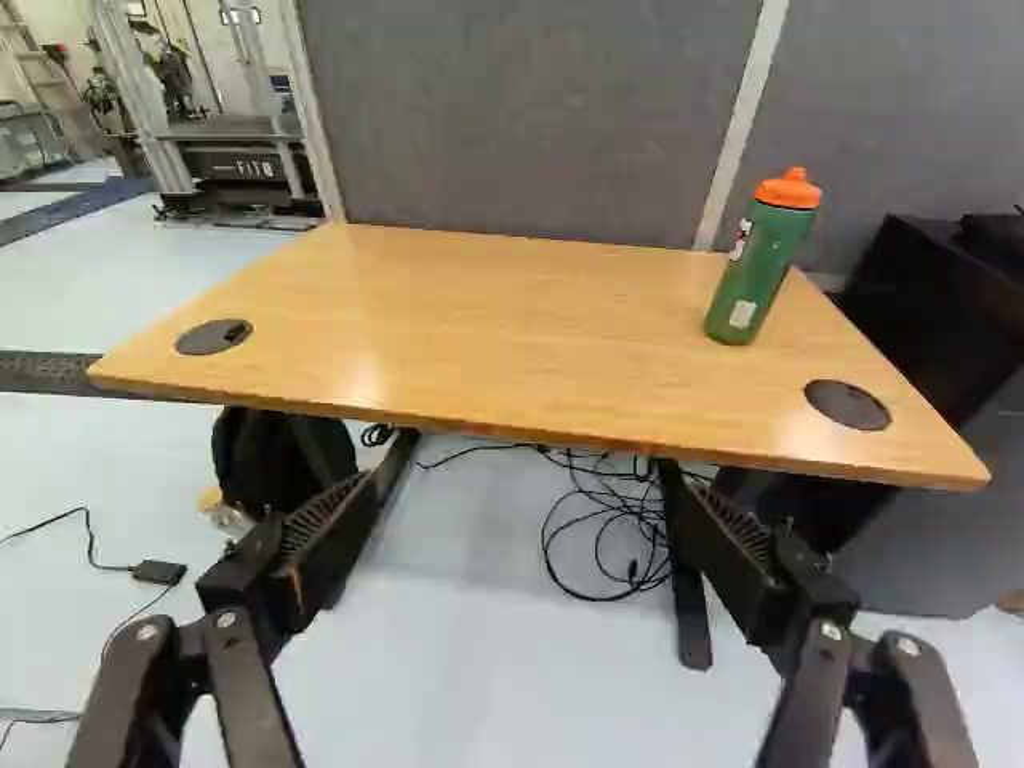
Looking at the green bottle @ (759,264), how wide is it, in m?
0.066 metres

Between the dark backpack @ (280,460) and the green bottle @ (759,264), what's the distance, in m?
~0.929 metres

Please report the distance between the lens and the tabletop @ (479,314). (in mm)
The tabletop @ (479,314) sits about 582 millimetres away.

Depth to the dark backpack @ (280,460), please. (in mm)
Maybe 813 millimetres.

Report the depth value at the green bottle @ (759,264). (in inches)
It's about 18.1 inches away.

